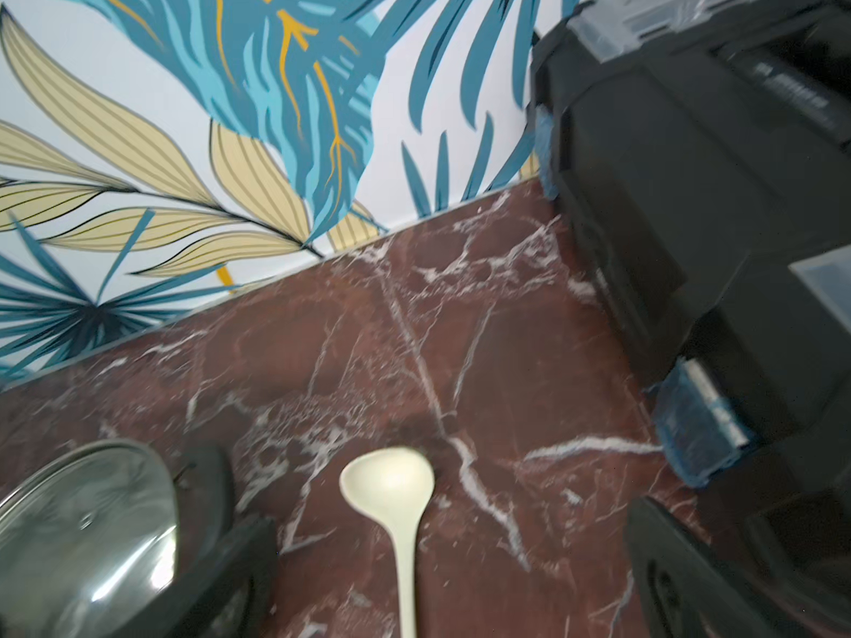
(1) sideways move needed to align with the black toolbox @ [726, 184]?
Solution: Right 134 millimetres.
(2) sideways move needed to align with the spoon @ [388, 484]?
Solution: Left 52 millimetres.
(3) Forward distance along the gripper's axis, fingertips to the black toolbox @ [726, 184]?
Solution: 122 millimetres.
(4) Teleop question: on the wrist feed, do I drive up or down to aim at the black toolbox @ [726, 184]?
Solution: Up.
